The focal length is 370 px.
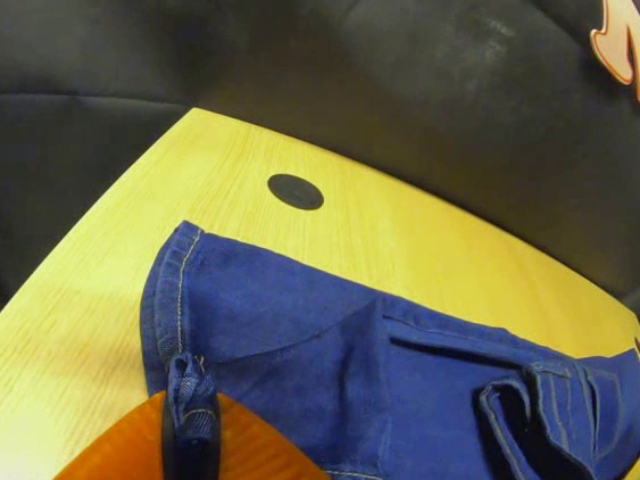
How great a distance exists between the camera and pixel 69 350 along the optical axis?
132 millimetres

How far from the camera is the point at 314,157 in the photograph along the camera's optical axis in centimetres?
42.7

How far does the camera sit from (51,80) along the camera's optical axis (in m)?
0.296

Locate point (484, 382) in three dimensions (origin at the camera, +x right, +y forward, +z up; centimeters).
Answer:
(13.4, 23.7, -11.4)

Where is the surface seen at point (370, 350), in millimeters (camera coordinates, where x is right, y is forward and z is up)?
(32, 198, -69)

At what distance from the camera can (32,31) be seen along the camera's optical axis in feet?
0.809

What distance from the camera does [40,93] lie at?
0.300 meters

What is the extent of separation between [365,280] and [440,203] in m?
0.265

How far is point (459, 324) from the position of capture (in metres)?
0.260

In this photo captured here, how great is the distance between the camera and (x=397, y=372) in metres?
0.208

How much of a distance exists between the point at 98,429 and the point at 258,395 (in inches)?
3.03

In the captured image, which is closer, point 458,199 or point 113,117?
point 113,117

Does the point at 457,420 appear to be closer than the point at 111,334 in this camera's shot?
No

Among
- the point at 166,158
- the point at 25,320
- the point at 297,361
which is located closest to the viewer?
the point at 25,320

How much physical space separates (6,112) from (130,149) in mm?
176

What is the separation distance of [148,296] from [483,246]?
1.375 ft

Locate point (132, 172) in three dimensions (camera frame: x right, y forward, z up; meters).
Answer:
(-0.150, 0.264, 0.066)

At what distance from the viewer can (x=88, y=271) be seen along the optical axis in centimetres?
17.3

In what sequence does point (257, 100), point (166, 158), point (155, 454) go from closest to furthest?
1. point (155, 454)
2. point (166, 158)
3. point (257, 100)

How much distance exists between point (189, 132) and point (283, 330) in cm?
27.2

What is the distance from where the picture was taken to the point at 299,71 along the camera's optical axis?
1.223 ft

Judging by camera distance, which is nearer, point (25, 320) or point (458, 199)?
point (25, 320)

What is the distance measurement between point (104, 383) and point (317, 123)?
38.9 centimetres
